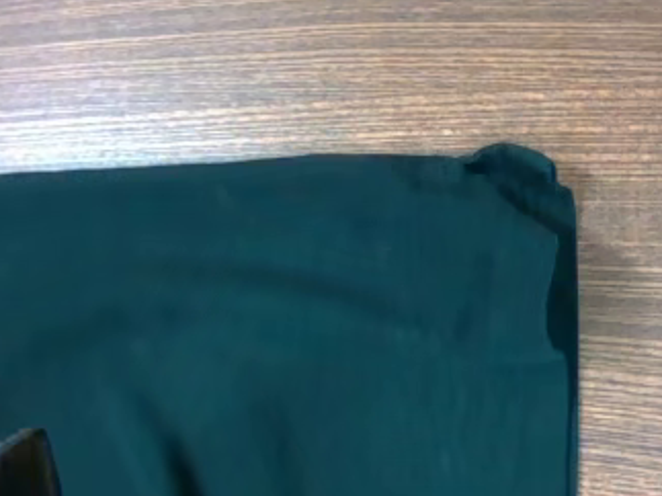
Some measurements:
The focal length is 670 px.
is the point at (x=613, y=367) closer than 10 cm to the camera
No

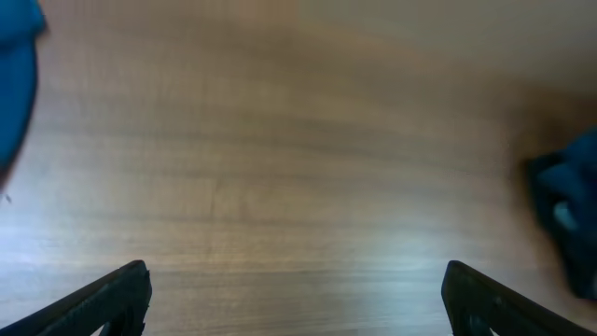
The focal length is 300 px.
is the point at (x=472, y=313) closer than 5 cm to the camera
No

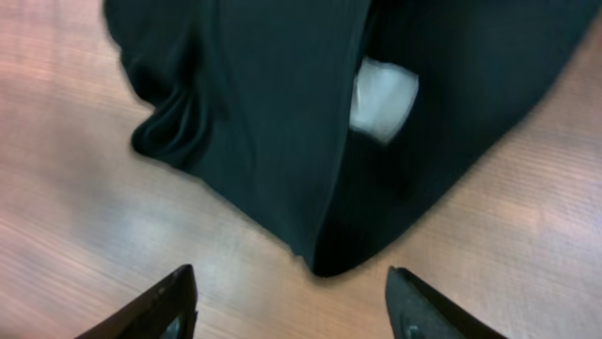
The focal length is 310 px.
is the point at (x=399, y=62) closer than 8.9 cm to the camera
No

